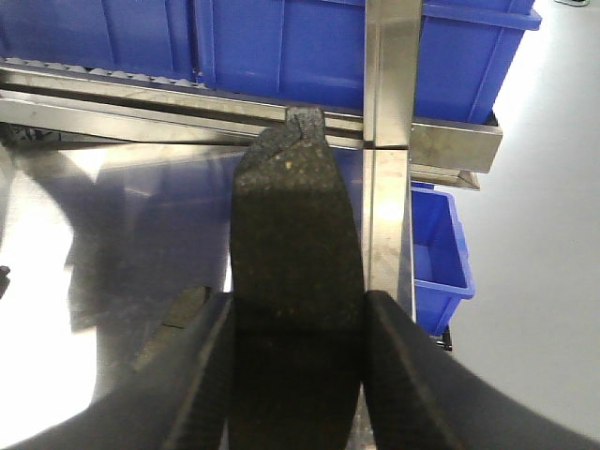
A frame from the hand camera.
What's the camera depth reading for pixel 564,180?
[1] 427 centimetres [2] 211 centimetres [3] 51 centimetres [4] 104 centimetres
2
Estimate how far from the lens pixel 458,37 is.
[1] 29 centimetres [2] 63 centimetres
2
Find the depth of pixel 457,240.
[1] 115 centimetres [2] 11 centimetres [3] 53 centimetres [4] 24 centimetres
1
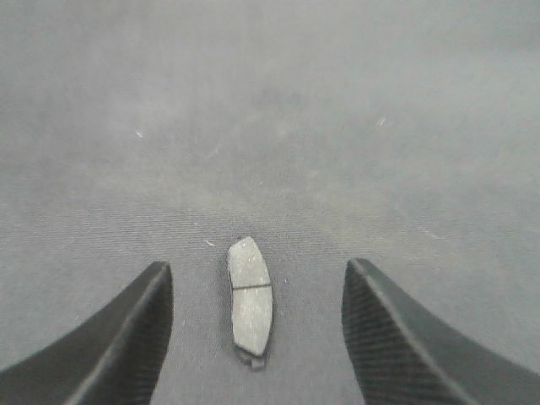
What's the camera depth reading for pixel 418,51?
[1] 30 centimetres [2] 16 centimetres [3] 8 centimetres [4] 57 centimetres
4
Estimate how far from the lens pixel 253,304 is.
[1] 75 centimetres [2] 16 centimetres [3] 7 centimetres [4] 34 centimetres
4
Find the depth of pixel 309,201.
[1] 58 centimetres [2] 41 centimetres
2
